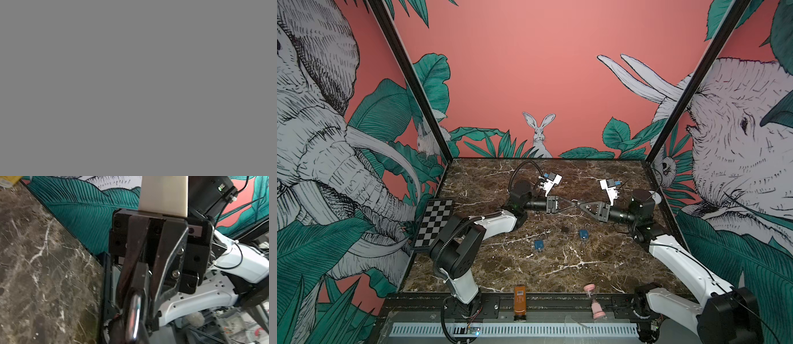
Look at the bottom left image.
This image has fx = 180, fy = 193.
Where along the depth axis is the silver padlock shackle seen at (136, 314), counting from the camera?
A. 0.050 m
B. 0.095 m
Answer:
B
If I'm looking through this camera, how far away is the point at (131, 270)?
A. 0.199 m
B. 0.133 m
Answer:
B
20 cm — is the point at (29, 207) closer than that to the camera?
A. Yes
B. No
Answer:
B
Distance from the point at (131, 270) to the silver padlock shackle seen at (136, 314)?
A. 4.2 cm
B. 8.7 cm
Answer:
A
